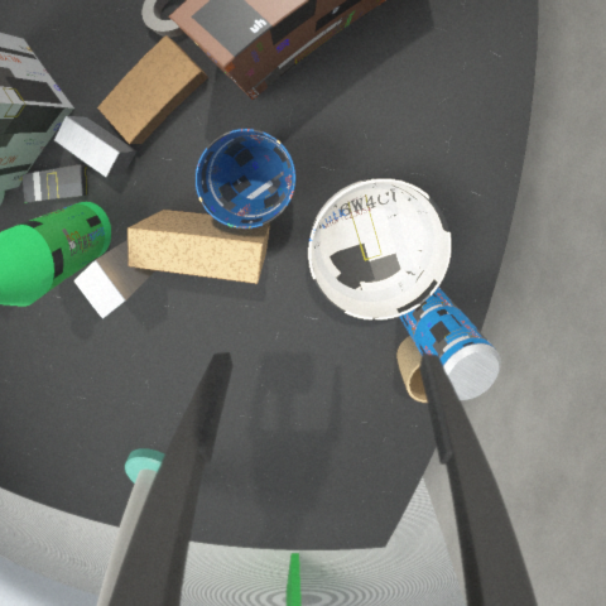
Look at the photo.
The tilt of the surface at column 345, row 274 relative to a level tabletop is 44 degrees.
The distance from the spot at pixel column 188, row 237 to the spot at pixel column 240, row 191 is 8.1 centimetres.
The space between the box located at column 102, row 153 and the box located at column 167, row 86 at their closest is 0.9 centimetres.
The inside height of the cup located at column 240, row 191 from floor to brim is 7.4 centimetres.
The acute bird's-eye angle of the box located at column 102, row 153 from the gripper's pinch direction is 38 degrees.
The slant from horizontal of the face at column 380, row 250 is 0 degrees.
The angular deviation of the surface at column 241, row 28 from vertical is 90 degrees.
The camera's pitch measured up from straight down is 24 degrees.
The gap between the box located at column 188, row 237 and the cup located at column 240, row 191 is 1.0 centimetres.
